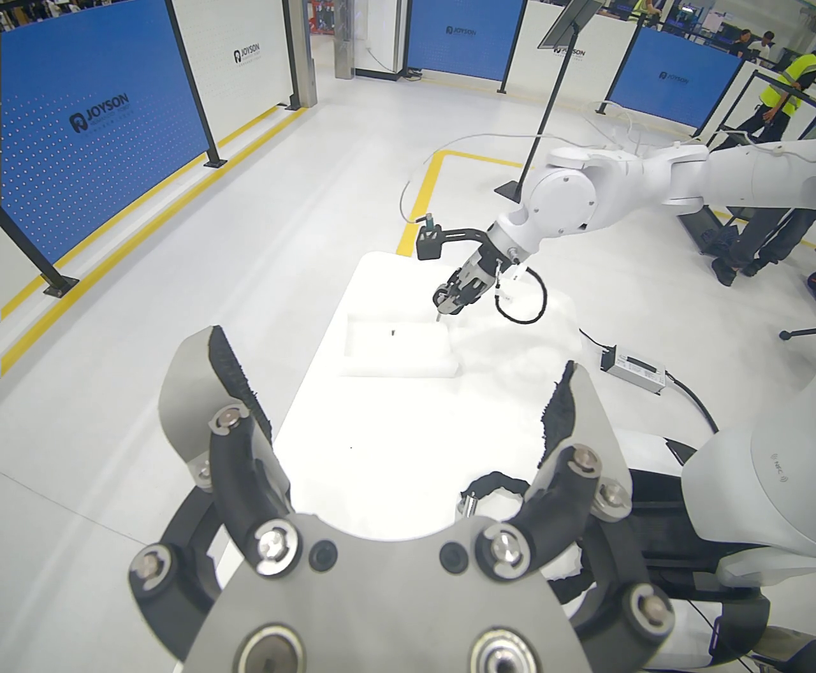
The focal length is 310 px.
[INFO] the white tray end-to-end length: 24.6 centimetres
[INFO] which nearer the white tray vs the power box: the white tray
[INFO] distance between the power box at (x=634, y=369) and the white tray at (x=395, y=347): 134.9 centimetres
